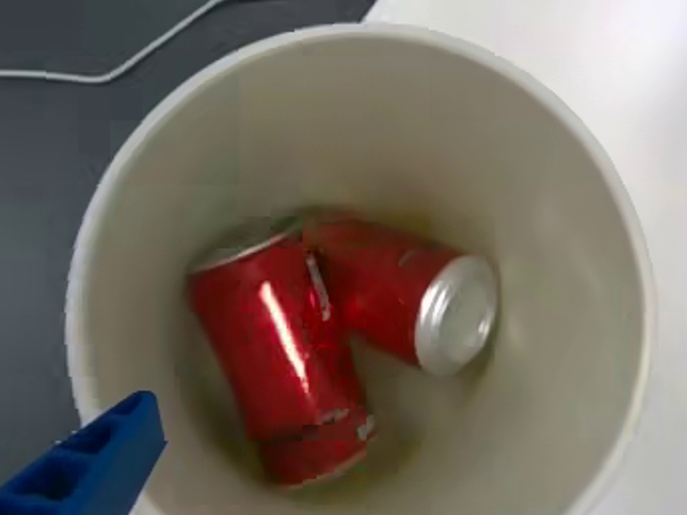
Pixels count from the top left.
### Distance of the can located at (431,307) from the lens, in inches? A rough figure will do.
16 in, roughly.

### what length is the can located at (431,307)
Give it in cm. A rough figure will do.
About 10 cm.

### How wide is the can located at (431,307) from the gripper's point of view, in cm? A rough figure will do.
Looks like 6 cm.

